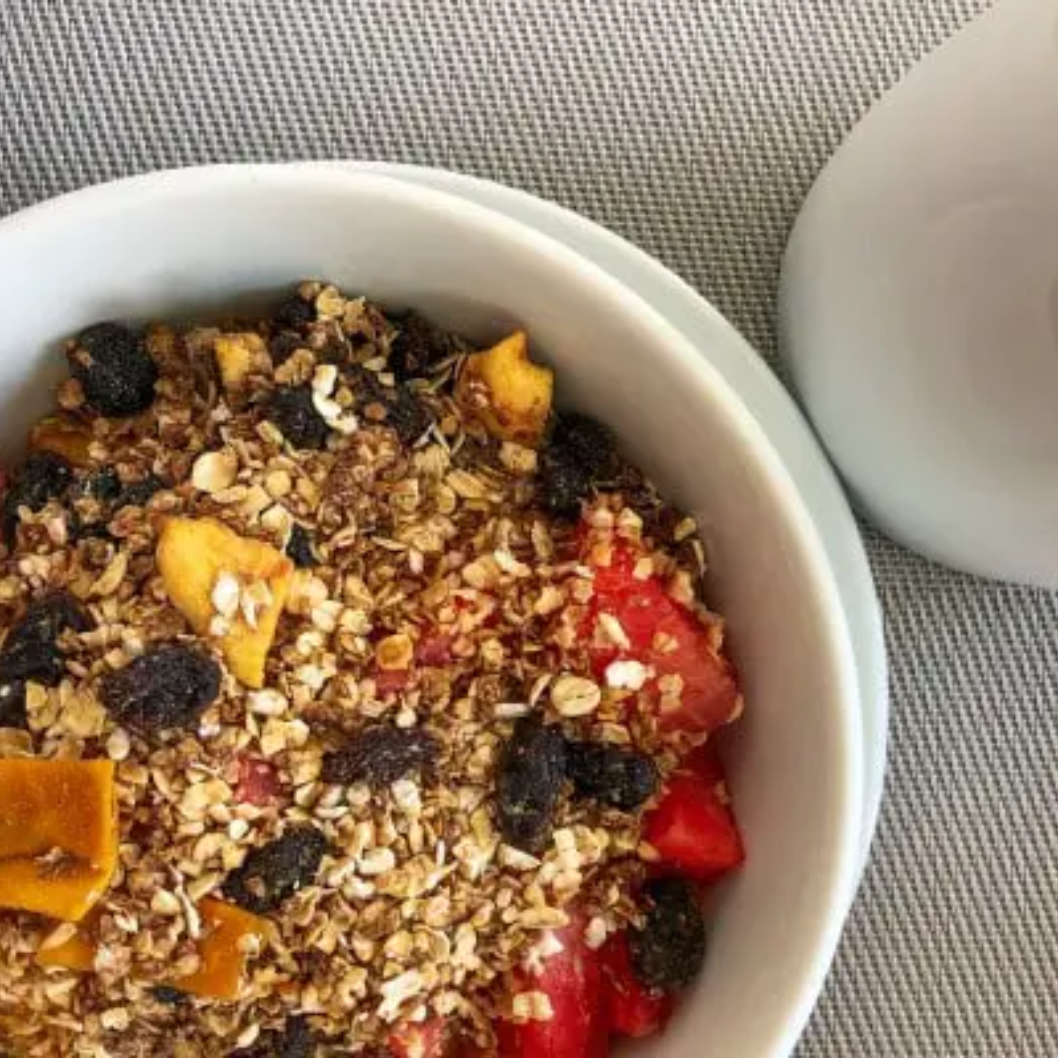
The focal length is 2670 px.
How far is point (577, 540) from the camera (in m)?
0.310
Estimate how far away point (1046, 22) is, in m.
0.262
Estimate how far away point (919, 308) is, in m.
0.281
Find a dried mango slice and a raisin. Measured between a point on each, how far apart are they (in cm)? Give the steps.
Dried mango slice: at (33, 834), depth ≈ 29.2 cm
Raisin: at (530, 784), depth ≈ 29.8 cm
Offset in the image plane ≈ 5.4 cm
Depth offset = 29.8 − 29.2 = 0.6 cm
Straight-line distance = √(offset in the image plane² + depth offset²) = √(5.4² + 0.6²) = 5.4 cm
